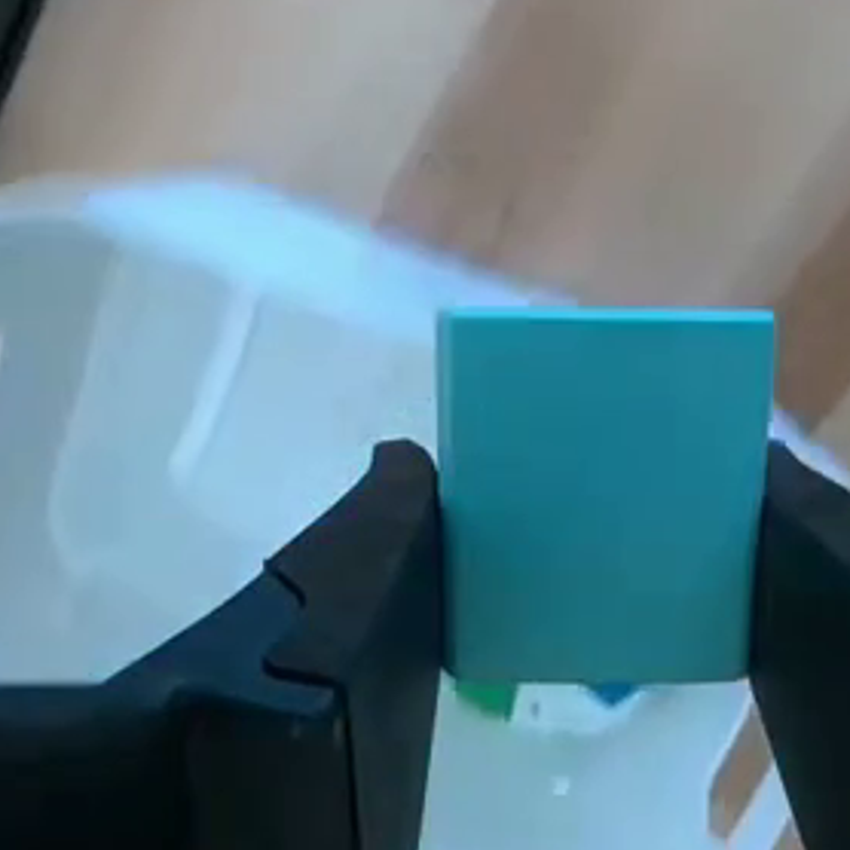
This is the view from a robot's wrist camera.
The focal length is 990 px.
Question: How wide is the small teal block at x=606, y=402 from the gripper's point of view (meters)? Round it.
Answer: About 0.03m.

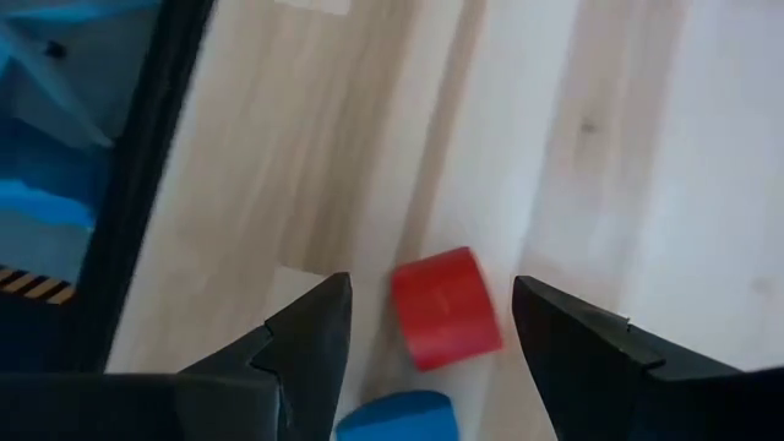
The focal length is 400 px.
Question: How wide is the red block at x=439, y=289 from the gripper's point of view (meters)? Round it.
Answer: About 0.03m.

